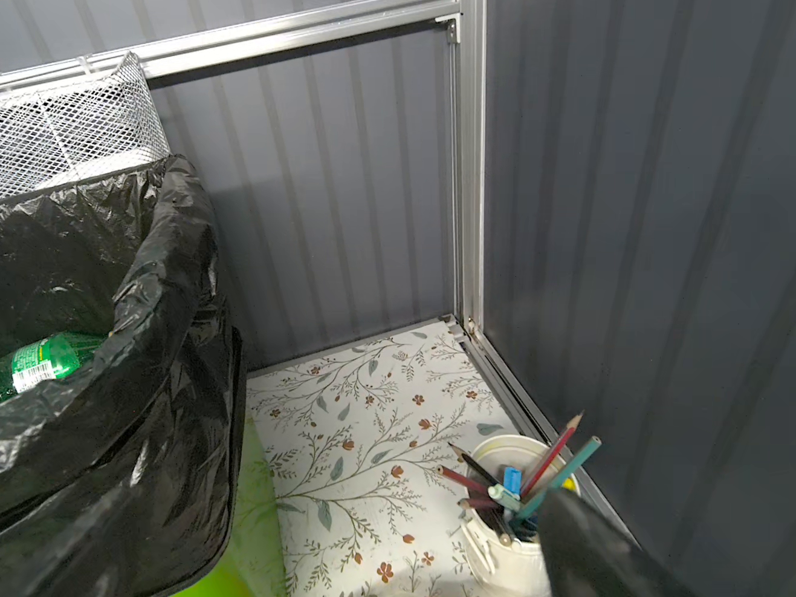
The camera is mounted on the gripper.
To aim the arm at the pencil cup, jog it 140 millimeters right and 269 millimeters down.
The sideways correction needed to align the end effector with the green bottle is 260 millimeters left.
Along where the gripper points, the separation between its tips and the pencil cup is 138 millimeters.
